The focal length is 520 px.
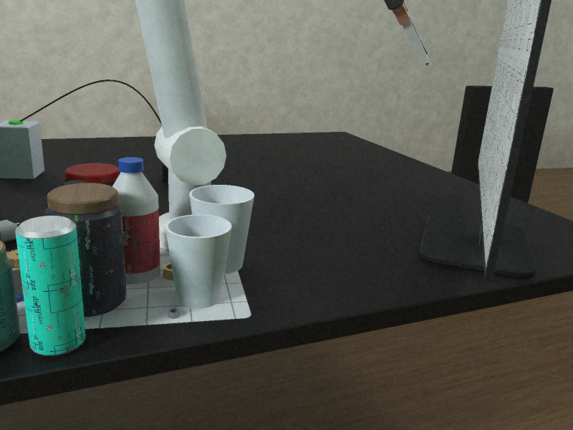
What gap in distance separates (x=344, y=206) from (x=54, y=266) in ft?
2.094

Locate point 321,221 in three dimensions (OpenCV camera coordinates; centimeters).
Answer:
(6.4, 1.1, 93.8)

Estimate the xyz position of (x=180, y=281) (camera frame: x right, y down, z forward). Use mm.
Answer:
(-126, 78, 613)

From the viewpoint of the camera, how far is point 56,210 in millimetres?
551

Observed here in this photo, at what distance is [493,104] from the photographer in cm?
92.9

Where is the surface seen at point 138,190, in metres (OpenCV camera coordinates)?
(-0.184, -0.030, 0.643)

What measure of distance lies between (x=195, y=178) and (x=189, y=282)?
186 mm

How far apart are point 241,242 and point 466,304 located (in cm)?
31.8

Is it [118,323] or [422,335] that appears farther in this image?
[422,335]

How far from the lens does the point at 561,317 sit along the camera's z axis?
6.718 feet

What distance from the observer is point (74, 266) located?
0.505 m

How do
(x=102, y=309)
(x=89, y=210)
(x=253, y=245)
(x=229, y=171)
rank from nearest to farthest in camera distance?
(x=89, y=210) → (x=102, y=309) → (x=253, y=245) → (x=229, y=171)

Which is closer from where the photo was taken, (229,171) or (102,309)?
(102,309)

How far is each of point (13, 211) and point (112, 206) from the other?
0.430 metres

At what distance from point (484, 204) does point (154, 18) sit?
52.0 cm

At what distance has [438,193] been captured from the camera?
3.760ft

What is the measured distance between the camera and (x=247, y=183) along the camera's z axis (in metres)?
1.141

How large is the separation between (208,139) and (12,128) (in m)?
0.539

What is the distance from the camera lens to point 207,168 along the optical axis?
0.742m

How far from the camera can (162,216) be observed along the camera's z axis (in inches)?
31.98

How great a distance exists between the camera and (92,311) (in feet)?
1.922

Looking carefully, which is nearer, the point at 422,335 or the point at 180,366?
the point at 180,366

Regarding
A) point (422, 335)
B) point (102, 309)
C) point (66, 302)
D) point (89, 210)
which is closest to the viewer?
point (66, 302)
